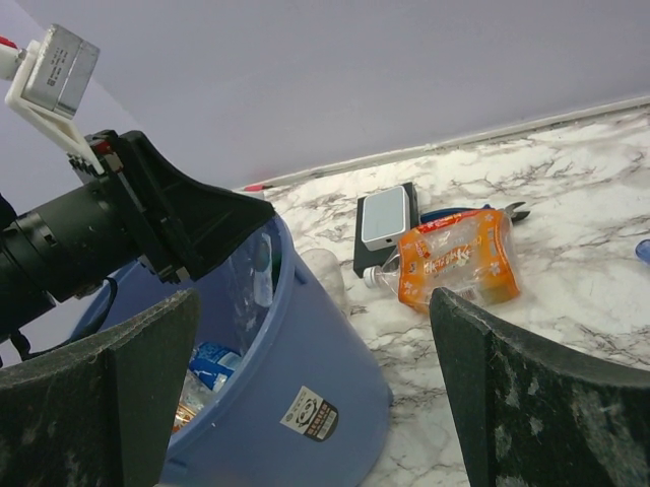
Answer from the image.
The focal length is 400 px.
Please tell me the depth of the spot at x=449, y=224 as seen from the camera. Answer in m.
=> 0.517
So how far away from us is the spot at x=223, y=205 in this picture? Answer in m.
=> 0.279
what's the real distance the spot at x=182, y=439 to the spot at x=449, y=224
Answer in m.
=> 0.402
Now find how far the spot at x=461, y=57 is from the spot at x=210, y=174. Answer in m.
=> 0.668
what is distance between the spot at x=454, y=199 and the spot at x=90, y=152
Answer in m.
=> 0.525
